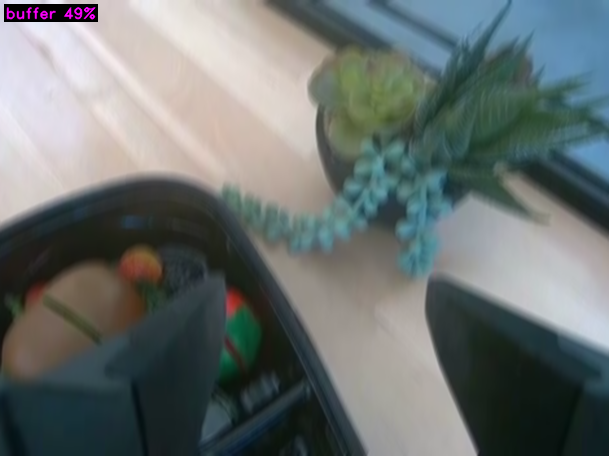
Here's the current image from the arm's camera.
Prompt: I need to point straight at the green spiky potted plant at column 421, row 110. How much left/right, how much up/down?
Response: 5.1 centimeters right / 3.9 centimeters up.

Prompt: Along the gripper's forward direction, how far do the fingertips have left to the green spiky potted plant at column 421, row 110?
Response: Around 11.1 centimeters.

